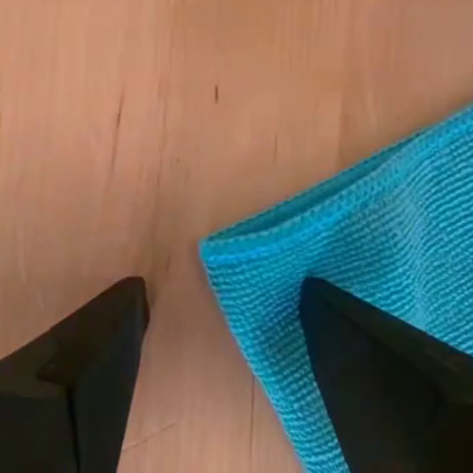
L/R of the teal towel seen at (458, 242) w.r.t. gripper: right
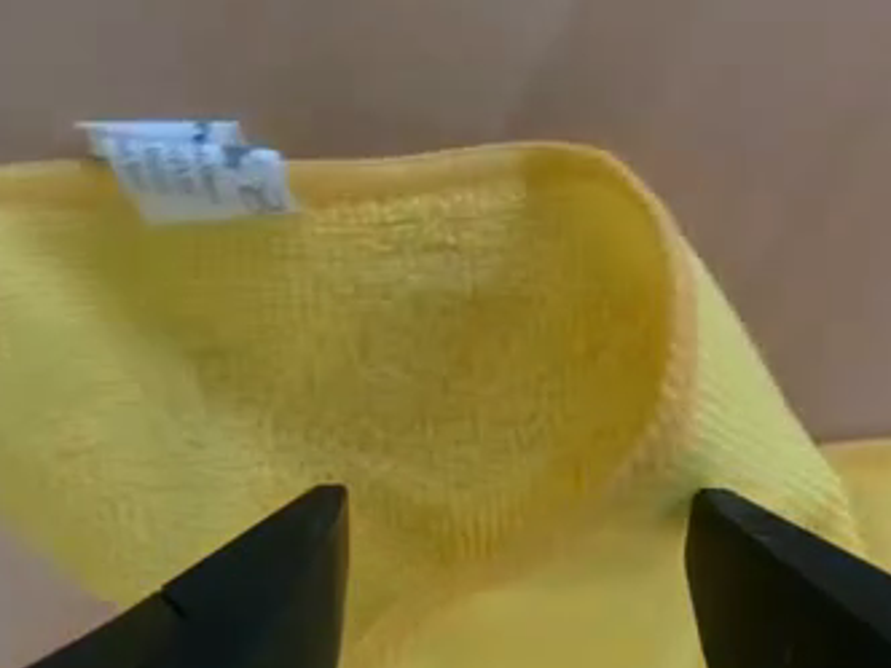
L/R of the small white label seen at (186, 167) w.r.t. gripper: left
